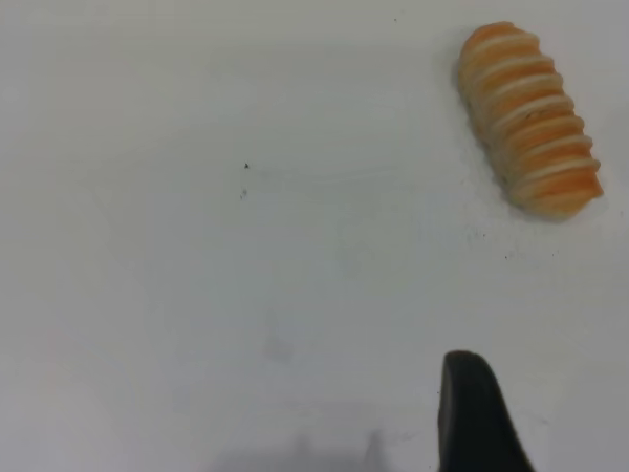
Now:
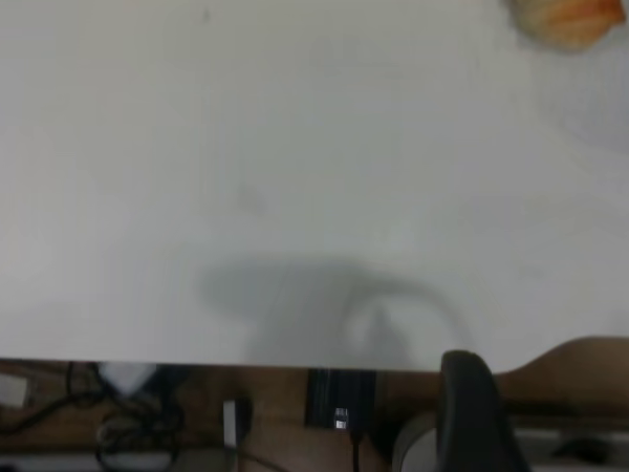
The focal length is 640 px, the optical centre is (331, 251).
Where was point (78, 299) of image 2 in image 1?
[113, 447]
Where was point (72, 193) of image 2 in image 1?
[117, 346]
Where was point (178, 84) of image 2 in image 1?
[217, 250]
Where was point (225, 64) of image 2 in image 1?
[258, 233]
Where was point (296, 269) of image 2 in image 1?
[319, 415]
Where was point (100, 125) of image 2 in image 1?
[146, 286]
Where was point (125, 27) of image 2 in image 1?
[174, 205]
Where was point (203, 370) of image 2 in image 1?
out of view
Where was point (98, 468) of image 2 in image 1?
out of view
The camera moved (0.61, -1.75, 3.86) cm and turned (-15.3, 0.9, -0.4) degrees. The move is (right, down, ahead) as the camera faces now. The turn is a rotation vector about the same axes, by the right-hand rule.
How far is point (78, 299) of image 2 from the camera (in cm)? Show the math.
Same point in image 1: (113, 447)
Lens distortion: small
Without the rotation = (113, 447) rotated by (15.3, -0.9, 0.4) degrees = (111, 269)
Shift in x = 111 − 78 = 33 px
Pixels from centre = 111 − 331 = -220 px
Depth = (focal length × move right − pixels from centre × move ahead) ÷ shift = (640 × 0.61 − (-220) × 3.86) ÷ 33 = (390.4 − (-849.2)) ÷ 33 = 1239.6 ÷ 33 = 37.6 cm
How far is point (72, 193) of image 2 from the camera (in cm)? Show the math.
Same point in image 1: (117, 346)
Lens distortion: small
Without the rotation = (117, 346) rotated by (15.3, -0.9, 0.4) degrees = (106, 173)
Shift in x = 106 − 72 = 34 px
Pixels from centre = 106 − 331 = -225 px
Depth = (focal length × move right − pixels from centre × move ahead) ÷ shift = (640 × 0.61 − (-225) × 3.86) ÷ 34 = (390.4 − (-868.5)) ÷ 34 = 1258.9 ÷ 34 = 37.0 cm
